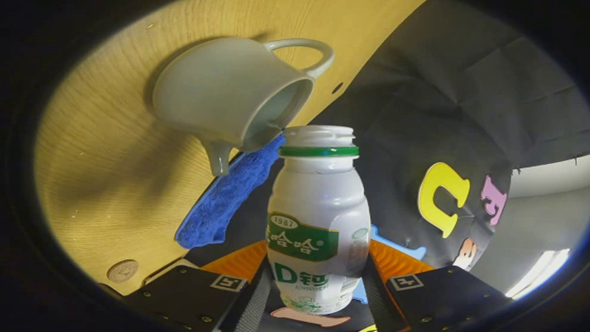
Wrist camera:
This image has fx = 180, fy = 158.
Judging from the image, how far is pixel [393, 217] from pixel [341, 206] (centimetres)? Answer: 63 cm.
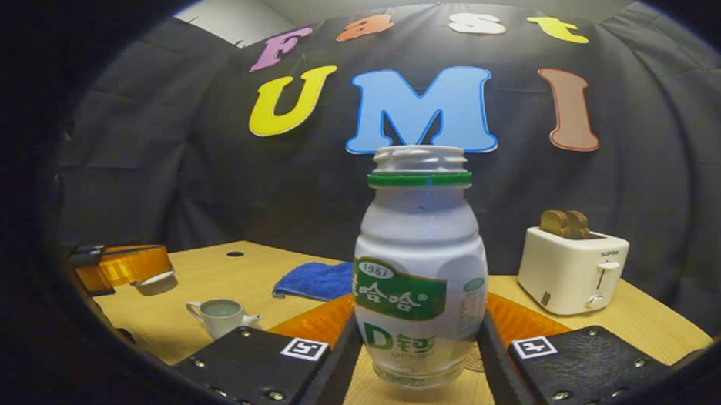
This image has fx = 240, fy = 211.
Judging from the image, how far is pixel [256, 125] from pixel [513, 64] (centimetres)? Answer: 83 cm.
